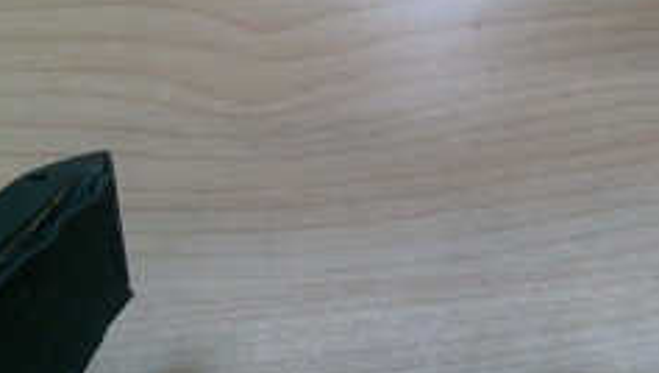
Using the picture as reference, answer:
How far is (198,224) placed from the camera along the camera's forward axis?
0.424ft

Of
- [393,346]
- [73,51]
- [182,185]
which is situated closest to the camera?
[393,346]

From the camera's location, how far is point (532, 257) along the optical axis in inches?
4.92

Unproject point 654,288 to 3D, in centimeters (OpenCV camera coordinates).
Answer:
(6.7, 2.1, 12.1)

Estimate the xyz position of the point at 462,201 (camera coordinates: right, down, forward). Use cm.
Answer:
(3.0, 0.3, 13.2)

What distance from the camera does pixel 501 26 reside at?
163 mm

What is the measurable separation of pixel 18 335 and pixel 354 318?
0.215 feet

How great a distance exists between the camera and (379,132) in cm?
14.3

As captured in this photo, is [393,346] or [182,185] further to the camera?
[182,185]

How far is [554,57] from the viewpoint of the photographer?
0.157 metres

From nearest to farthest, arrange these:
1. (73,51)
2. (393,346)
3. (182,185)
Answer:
(393,346) < (182,185) < (73,51)

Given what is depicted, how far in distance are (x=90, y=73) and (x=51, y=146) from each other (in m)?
0.023

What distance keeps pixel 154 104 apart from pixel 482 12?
0.092 metres

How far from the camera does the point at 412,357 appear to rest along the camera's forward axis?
0.372ft

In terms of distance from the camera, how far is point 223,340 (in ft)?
0.379

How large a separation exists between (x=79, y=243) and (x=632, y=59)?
0.144m

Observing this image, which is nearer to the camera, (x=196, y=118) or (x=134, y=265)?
(x=134, y=265)

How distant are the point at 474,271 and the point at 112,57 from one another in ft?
0.342

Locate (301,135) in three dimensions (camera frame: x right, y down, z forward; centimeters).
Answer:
(-0.6, -1.2, 14.3)

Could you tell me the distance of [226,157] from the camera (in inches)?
5.47

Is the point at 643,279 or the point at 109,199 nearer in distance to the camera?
the point at 109,199

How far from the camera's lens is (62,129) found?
143 mm

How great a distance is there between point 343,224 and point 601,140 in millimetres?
67
